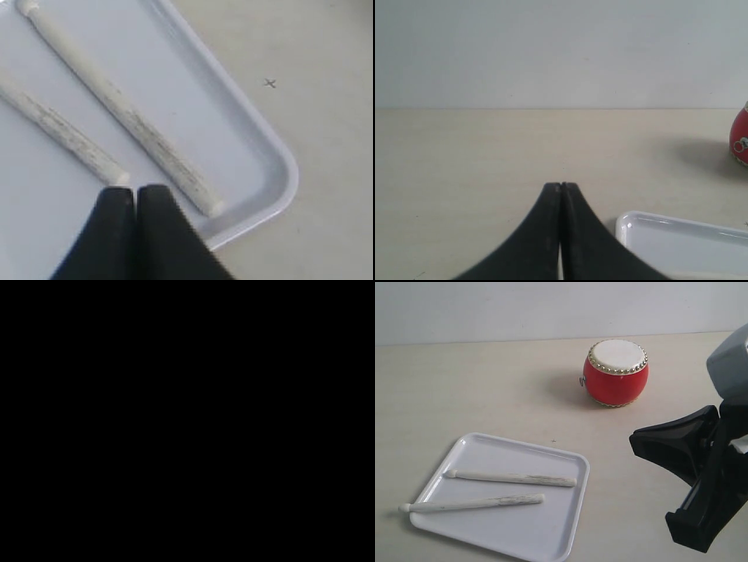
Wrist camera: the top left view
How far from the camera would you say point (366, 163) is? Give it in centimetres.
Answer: 39.5 centimetres
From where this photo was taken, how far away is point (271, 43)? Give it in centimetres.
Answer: 44.3 centimetres
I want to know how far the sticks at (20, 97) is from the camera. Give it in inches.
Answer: 16.4 inches
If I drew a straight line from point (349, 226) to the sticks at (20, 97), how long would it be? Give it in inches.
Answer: 9.0 inches
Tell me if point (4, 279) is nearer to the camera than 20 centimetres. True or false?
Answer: False
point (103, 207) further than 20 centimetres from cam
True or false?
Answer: False
